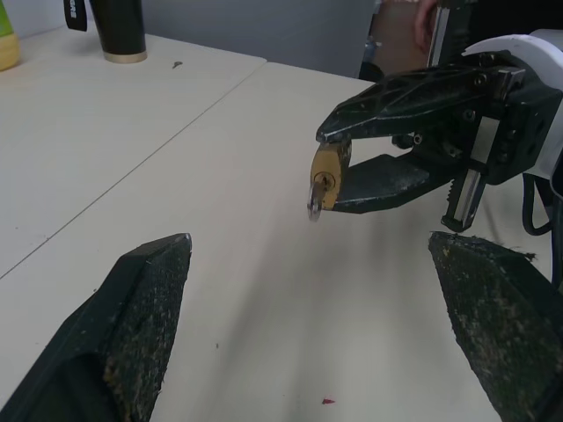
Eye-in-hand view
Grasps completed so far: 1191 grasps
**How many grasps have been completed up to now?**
1191 grasps

**Where along the depth axis is the point near 315,205, counting from the camera?**
12.0 centimetres

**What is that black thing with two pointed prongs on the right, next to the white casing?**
It's a robot gripper.

**For the spot at 117,196 and the spot at 508,397, how much farther from the camera is the first?**
23.5 centimetres

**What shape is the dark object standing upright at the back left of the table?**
It looks like a cylinder.

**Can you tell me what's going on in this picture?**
A black robot gripper on the right holds a small gold-coloured piece with a silvery tip above a pale tabletop. Two dark, rough-looking fingers reach in from the lower corners, belonging to the gripper that carries the camera. A few items stand at the back left of the table, in front of a grey backdrop.

